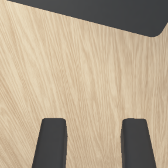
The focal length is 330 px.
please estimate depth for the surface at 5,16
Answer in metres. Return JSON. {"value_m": 0.392}
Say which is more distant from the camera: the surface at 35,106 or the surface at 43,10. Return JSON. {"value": "surface at 35,106"}
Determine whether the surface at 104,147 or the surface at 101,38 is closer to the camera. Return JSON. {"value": "surface at 101,38"}
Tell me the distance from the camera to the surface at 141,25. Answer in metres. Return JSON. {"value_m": 0.397}
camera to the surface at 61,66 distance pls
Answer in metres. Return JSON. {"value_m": 0.454}
